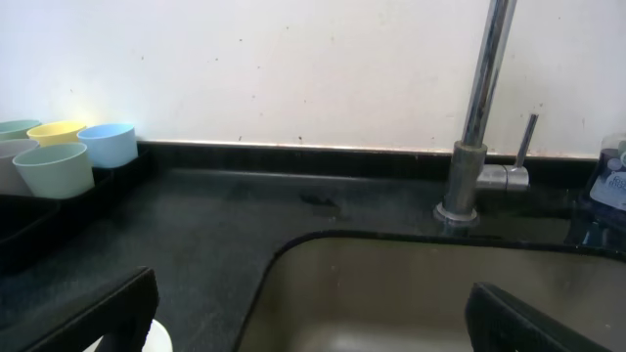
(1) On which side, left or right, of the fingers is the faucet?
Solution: right
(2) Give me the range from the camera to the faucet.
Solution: around 0.376 m
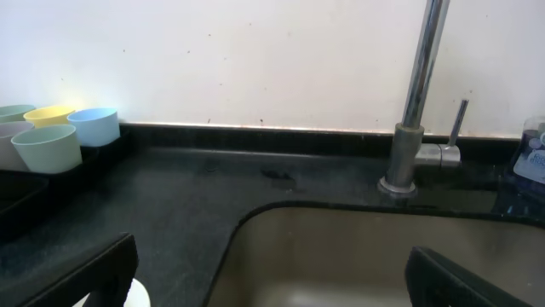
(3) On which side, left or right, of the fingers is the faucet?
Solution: right
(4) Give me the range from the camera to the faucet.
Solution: around 0.377 m
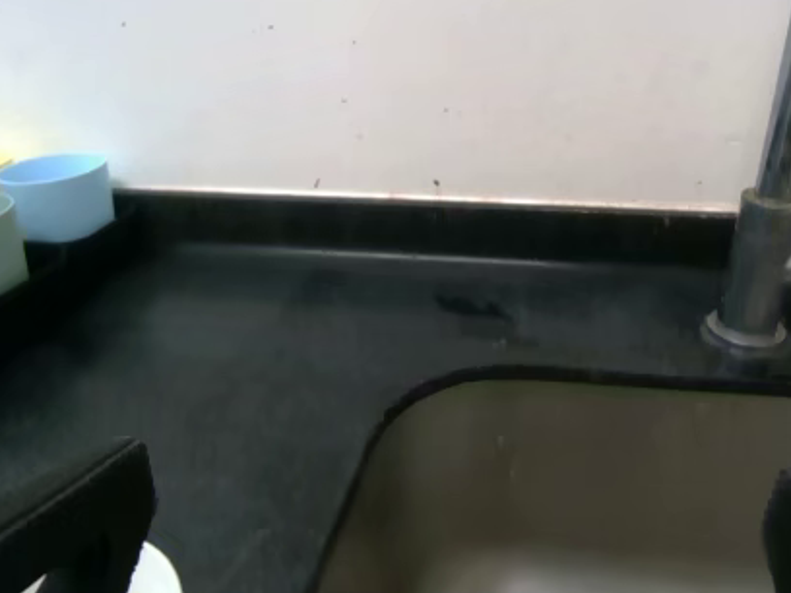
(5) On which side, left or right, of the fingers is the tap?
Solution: right
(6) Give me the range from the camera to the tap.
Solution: around 0.376 m
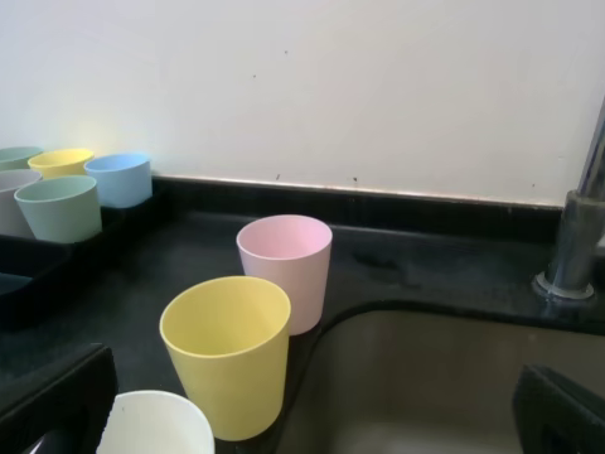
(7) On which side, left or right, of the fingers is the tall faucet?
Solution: right
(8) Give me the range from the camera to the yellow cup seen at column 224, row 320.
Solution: around 0.284 m
